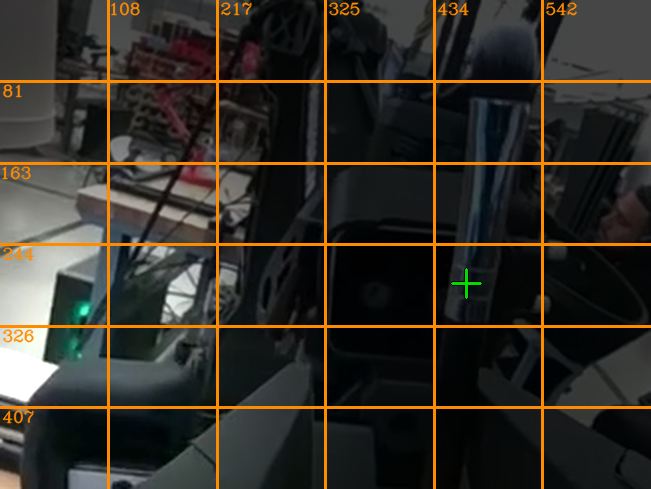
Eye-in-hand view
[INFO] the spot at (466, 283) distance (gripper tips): 2.8 centimetres
